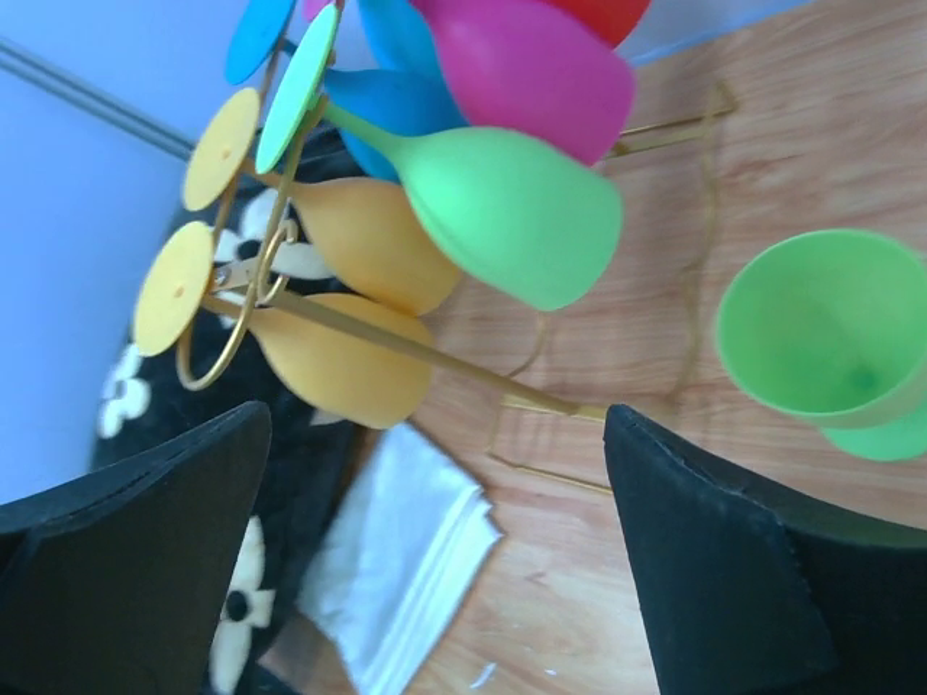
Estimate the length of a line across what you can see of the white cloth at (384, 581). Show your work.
Real size ~ 23.0 cm
Endpoints: (341, 655), (454, 463)
Size in the image = sqrt((454 - 341)**2 + (655 - 463)**2) = 223 px
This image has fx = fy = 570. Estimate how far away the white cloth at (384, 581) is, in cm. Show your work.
Depth = focal length * real size / size in the image = 570 * 23.0 / 223 = 58.8 cm
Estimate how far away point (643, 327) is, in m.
0.479
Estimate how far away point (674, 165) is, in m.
0.505
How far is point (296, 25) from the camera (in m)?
0.313
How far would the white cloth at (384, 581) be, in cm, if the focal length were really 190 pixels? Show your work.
Depth = focal length * real size / size in the image = 190 * 23.0 / 223 = 19.6 cm
